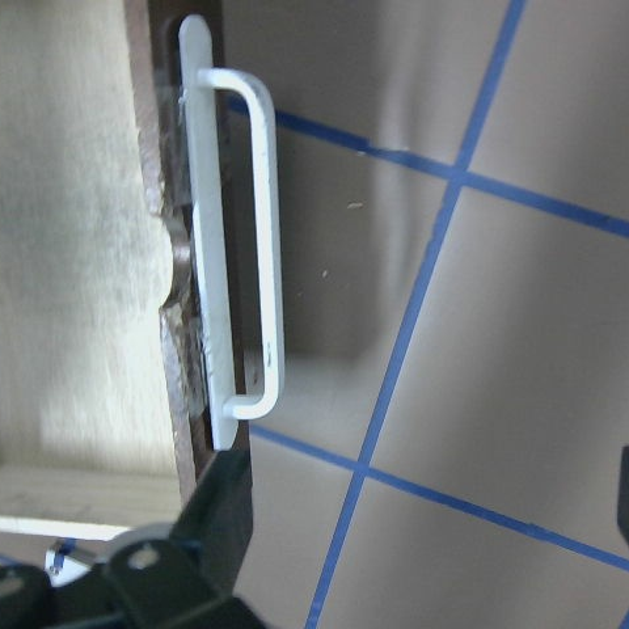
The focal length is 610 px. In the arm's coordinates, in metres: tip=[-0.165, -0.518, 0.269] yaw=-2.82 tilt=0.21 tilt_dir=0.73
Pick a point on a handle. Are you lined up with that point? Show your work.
Handle: at (199, 77)
Where the gripper would land: (491, 257)
Offset right in the image: about -0.117 m
Offset up in the image: about 0.105 m
Image right, in the arm's axes = (cos(yaw), sin(yaw)) = (cos(-2.82), sin(-2.82)) = (-0.949, -0.316)
Image up, in the arm's axes = (-sin(yaw), cos(yaw)) = (0.316, -0.949)
Move = offset right * image right + offset up * image up = -0.117 * (-0.949, -0.316) + 0.105 * (0.316, -0.949) = (0.144, -0.063) m
New position = tip + move = (-0.165, -0.518) + (0.144, -0.063) = (-0.021, -0.581) m
Length of the move = sqrt(0.144^2 + (-0.063)^2) = 0.157 m
Lined up (within 0.02 m)? 0.157 >= 0.02, so no
